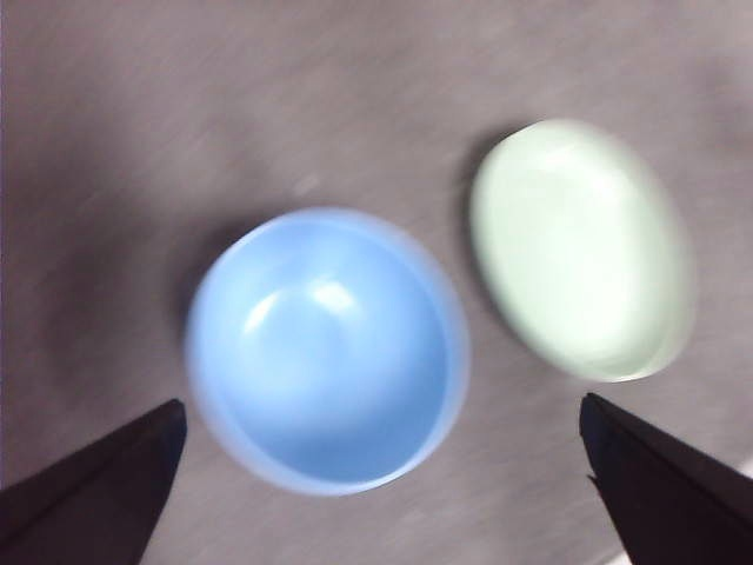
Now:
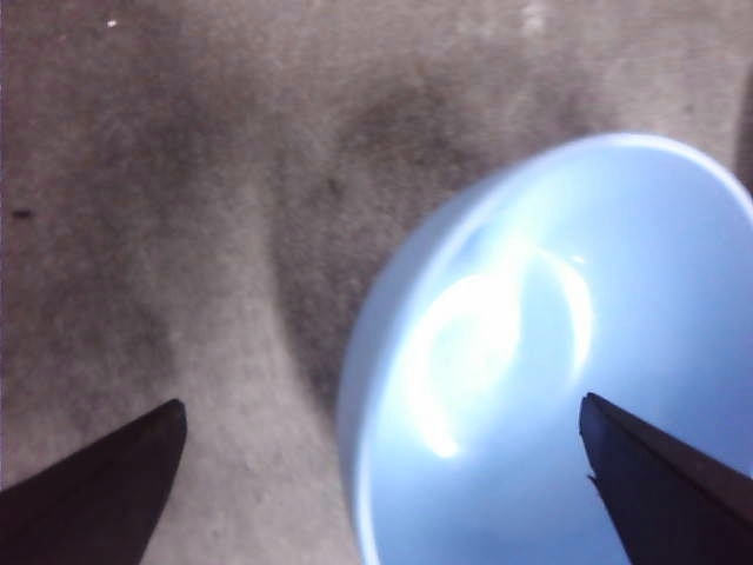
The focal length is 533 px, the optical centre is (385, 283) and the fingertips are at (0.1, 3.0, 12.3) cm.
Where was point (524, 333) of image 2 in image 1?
[322, 326]
